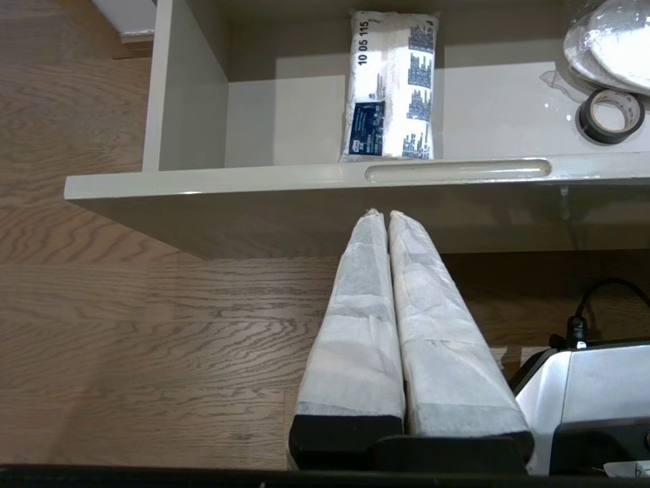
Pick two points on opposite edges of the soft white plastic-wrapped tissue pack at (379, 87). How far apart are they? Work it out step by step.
Physical span ≈ 9.7 cm
Edge pixels: (349, 86), (433, 89)
Span in the image = √((433 - 349)² + (89 - 86)²) = 84 px
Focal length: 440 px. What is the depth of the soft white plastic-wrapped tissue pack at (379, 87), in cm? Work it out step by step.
Depth = focal length × physical span / span in the image = 440 × 9.7 / 84 = 50.8 cm
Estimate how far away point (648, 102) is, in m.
0.487
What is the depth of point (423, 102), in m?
0.488
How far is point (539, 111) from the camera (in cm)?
50.9
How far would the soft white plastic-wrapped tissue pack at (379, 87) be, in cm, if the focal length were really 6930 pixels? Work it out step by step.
Depth = focal length × physical span / span in the image = 6930 × 9.7 / 84 = 800.2 cm
